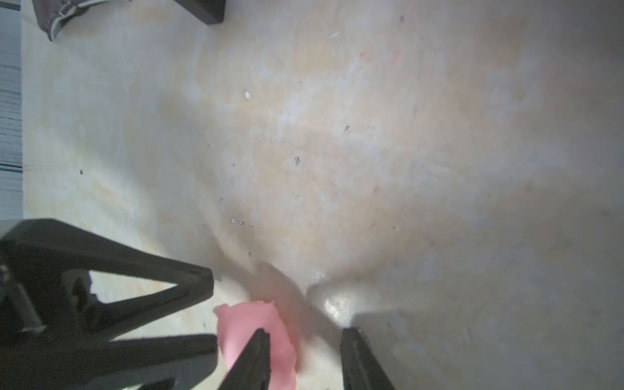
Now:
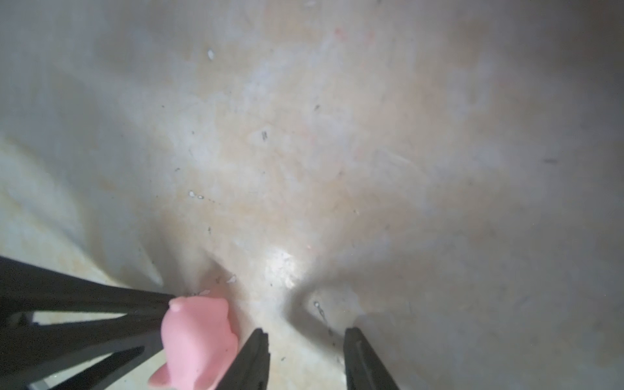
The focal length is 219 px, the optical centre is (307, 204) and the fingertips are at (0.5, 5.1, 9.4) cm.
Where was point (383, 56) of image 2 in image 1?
[412, 69]
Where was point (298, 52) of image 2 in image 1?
[325, 79]
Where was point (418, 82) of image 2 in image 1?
[453, 88]
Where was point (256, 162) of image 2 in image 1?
[291, 186]
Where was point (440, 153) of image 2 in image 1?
[487, 159]
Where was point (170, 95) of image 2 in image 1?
[214, 134]
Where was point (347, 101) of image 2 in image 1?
[377, 118]
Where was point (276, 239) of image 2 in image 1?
[313, 260]
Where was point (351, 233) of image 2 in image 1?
[392, 251]
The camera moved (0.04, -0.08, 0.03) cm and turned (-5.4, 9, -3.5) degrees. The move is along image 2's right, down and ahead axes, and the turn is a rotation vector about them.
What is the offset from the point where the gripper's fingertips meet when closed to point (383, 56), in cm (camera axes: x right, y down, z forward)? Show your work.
Same point in image 1: (412, 69)
Lens distortion: small
Without the rotation = (412, 69) rotated by (5.4, -9, 3.5) degrees = (386, 55)
Shift in x = 386 - 383 = 3 px, too small to triangulate
Depth by eye ≈ 7.7 cm
Right of the camera ≈ 2.7 cm
Down from the camera ≈ -4.9 cm
Offset = (right, down, depth) - fingertips = (2.7, -4.9, 7.7) - (0.5, 5.1, 9.4) = (2.2, -10.0, -1.7) cm
Would closing now pinch that exact spot? no
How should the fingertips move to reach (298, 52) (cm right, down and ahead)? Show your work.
Same point in image 1: (325, 79)
Lens distortion: small
Without the rotation = (325, 79) rotated by (5.4, -9, 3.5) degrees = (299, 51)
Shift in x = 299 - 298 = 1 px, too small to triangulate
Depth by eye ≈ 8.7 cm
Right of the camera ≈ -0.4 cm
Down from the camera ≈ -5.7 cm
Offset = (right, down, depth) - fingertips = (-0.4, -5.7, 8.7) - (0.5, 5.1, 9.4) = (-0.9, -10.8, -0.7) cm
Would closing now pinch that exact spot? no
